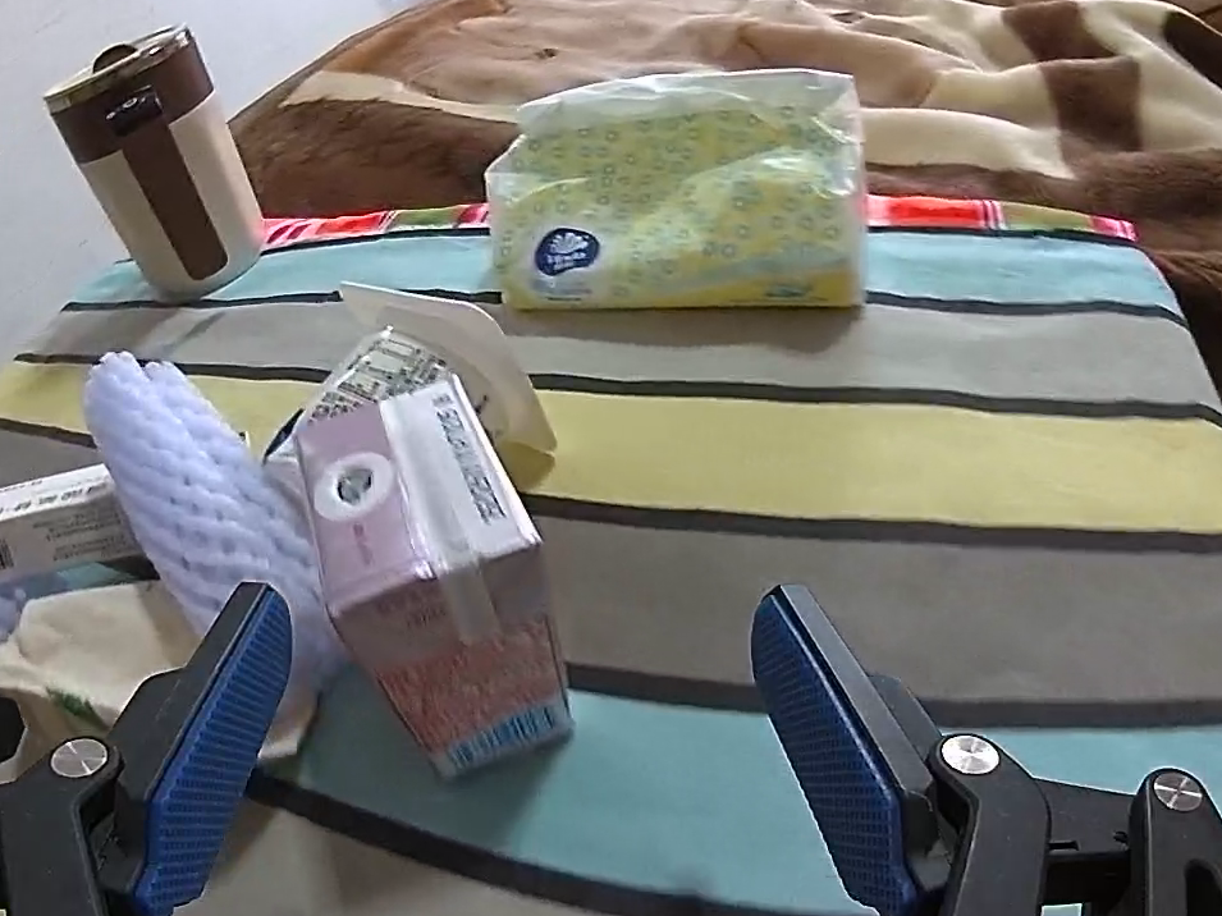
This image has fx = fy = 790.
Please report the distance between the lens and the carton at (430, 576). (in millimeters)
About 124 millimeters.
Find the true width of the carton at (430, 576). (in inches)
Around 1.4 inches, I'd say.
